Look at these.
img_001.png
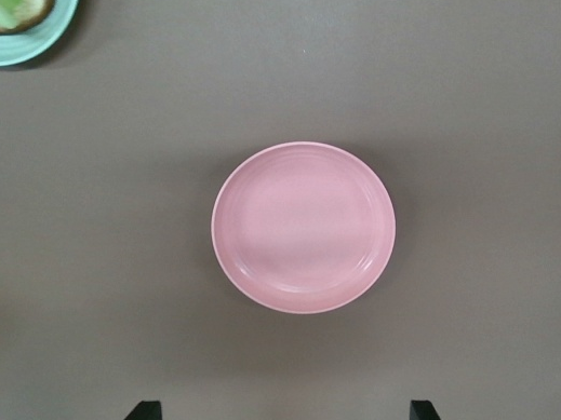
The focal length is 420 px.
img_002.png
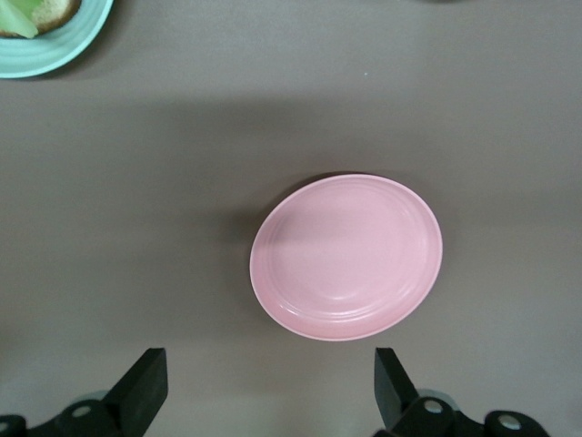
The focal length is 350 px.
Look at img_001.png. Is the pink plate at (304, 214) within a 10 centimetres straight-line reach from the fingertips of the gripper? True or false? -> False
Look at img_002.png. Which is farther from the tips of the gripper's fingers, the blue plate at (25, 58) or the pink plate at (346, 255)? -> blue plate
